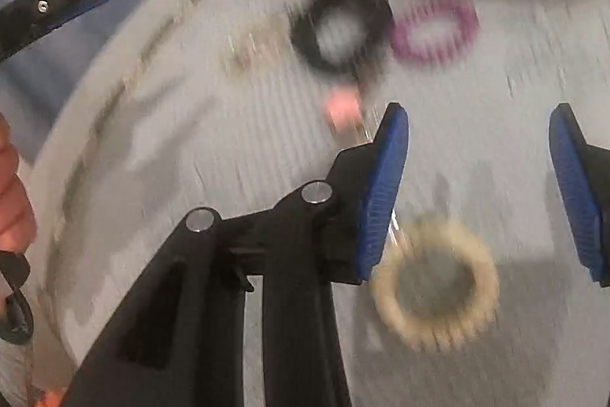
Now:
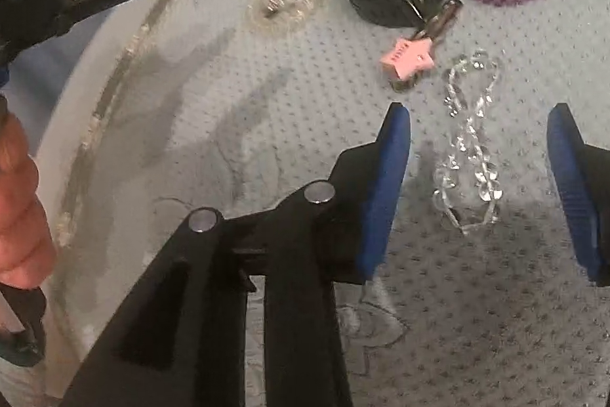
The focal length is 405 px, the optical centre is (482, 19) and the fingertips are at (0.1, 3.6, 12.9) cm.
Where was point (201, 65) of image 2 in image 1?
[183, 103]
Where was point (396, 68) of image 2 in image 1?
[334, 120]
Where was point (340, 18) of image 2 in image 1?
[294, 71]
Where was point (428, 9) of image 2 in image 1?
[362, 68]
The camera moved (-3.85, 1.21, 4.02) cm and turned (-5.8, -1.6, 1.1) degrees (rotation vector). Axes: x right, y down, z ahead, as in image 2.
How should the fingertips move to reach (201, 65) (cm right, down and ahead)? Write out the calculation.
Match in image 1: (183, 103)
Lens distortion: too large to triangulate
Estimated depth ≈ 19.9 cm
Right of the camera ≈ -16.8 cm
Down from the camera ≈ 2.8 cm
From the fingertips = (right, down, depth) - fingertips = (-16.8, 2.8, 19.9) - (0.1, 3.6, 12.9) = (-16.9, -0.8, 7.0) cm
Would closing now pinch that exact spot? no
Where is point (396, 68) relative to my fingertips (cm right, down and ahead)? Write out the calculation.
Match in image 1: (334, 120)
Lens distortion: too large to triangulate
Estimated depth ≈ 16.5 cm
Right of the camera = (x - centre x) * depth / focal length = (396 - 482) * 16.5 / 405 = -3.5 cm
Down from the camera = (y - centre y) * depth / focal length = (68 - 19) * 16.5 / 405 = 2.0 cm
From the fingertips = (right, down, depth) - fingertips = (-3.5, 2.0, 16.5) - (0.1, 3.6, 12.9) = (-3.6, -1.6, 3.6) cm
Would closing now pinch that exact spot? no
